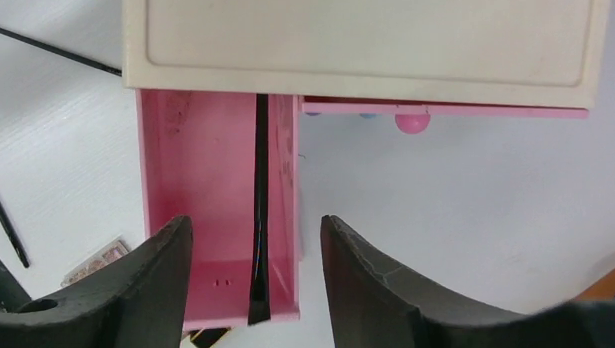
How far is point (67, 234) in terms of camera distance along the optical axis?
402mm

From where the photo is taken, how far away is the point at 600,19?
224 millimetres

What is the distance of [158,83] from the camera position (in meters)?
0.179

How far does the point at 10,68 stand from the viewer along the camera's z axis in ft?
1.210

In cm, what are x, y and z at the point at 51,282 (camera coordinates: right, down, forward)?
(-25.5, 10.9, 40.4)

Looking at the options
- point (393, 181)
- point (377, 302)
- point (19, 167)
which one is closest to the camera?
point (377, 302)

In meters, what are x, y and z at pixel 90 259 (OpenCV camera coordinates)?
(-0.217, 0.085, 0.409)

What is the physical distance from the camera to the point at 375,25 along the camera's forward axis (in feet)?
0.652

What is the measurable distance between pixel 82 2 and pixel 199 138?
8.93 inches

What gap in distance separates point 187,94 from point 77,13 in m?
0.211

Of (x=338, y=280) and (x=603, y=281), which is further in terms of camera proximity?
(x=603, y=281)

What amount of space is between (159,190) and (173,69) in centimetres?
8.1

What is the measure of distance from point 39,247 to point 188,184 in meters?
0.241

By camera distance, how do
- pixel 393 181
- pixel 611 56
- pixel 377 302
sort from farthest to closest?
1. pixel 611 56
2. pixel 393 181
3. pixel 377 302

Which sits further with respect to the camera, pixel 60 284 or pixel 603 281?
pixel 603 281

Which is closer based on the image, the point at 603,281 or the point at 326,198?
the point at 326,198

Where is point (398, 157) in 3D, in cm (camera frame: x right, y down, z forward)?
(9.5, -1.7, 47.2)

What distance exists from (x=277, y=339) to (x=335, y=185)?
0.179m

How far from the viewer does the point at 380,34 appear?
0.200m

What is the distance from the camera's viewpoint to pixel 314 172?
0.453 m

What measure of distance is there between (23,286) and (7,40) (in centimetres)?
23.7

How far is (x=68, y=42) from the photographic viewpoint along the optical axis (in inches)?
14.89

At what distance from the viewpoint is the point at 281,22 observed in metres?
0.189
